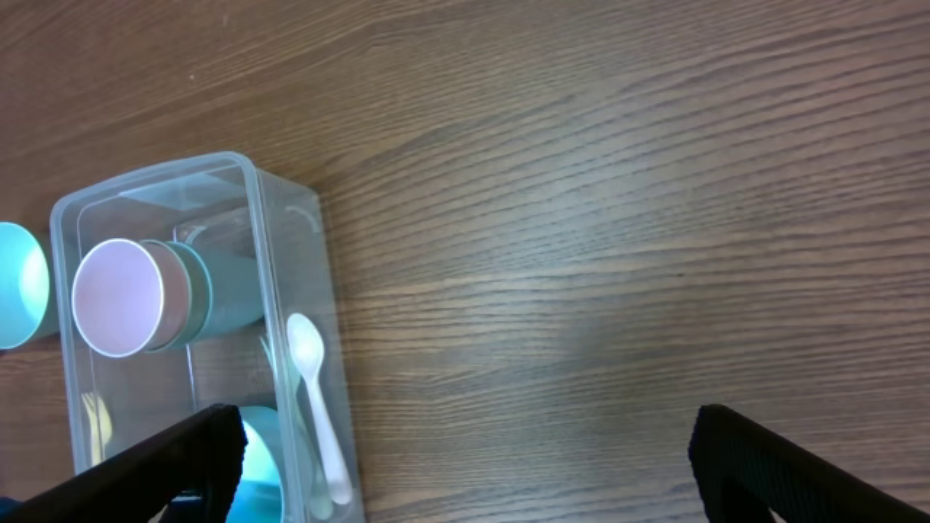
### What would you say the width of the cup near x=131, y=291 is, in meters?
about 0.078 meters

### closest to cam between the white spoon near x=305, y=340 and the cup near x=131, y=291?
the cup

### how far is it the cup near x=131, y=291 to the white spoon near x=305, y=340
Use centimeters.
about 13.0 centimeters

